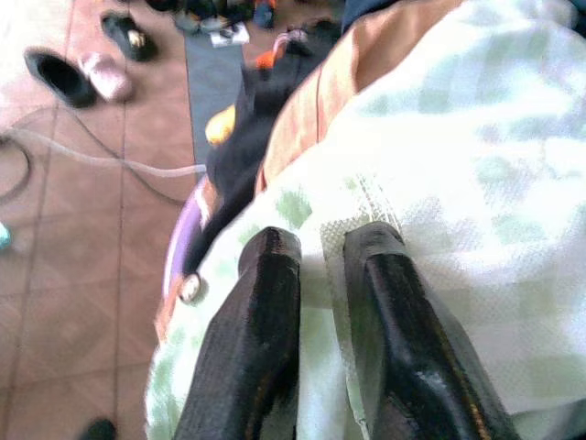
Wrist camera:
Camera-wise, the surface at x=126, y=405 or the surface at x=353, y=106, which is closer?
the surface at x=353, y=106
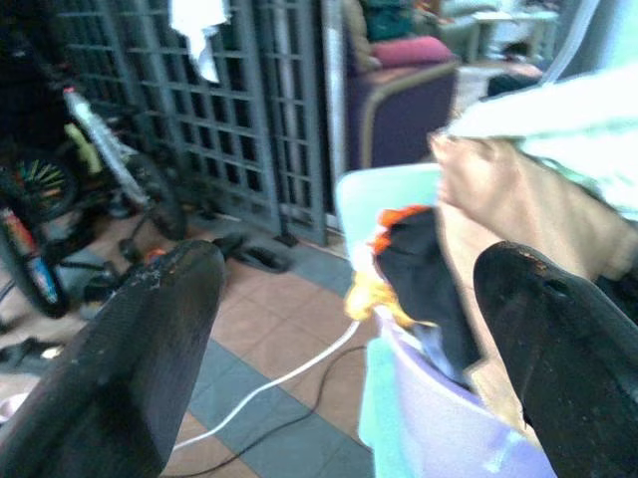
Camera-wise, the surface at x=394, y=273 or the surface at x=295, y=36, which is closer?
the surface at x=394, y=273
